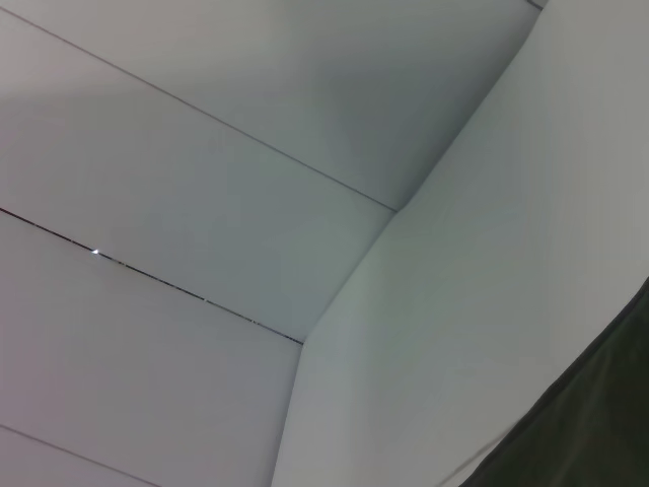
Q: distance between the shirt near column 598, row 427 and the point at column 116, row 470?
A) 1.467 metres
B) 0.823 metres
B)
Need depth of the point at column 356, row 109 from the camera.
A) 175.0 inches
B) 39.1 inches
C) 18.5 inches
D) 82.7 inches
B)
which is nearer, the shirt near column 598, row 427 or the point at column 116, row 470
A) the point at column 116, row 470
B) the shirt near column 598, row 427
B)
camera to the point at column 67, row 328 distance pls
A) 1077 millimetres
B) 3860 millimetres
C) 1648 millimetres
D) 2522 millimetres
A)
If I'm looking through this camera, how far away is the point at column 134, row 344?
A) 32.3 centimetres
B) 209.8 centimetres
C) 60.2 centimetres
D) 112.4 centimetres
D)
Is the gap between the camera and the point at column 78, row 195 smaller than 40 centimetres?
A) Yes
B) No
B)
